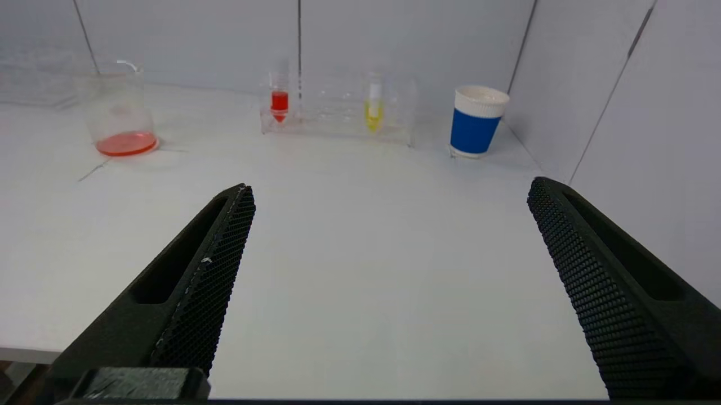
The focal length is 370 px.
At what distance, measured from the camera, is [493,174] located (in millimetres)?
524

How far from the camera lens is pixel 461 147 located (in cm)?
55.4

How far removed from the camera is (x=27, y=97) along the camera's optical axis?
0.588m

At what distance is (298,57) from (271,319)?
1.754 ft

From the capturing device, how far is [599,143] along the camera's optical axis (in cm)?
42.0

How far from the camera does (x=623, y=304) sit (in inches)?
3.09

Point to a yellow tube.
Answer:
(374, 109)

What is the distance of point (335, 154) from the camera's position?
0.531m

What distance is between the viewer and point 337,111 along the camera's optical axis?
0.575 metres

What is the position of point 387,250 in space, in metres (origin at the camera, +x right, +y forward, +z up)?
(0.024, 0.372, -0.044)

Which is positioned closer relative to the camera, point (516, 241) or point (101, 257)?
point (101, 257)

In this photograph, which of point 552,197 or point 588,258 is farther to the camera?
point 552,197

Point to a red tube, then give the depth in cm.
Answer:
(280,101), 56.1 cm

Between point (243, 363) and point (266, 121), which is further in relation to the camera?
point (266, 121)

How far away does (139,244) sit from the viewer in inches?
13.68

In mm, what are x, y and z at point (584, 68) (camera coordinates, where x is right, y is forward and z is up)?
(280, 459, 175)

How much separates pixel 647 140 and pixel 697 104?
0.172 feet

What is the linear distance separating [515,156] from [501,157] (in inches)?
1.11

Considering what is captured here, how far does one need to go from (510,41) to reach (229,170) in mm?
528
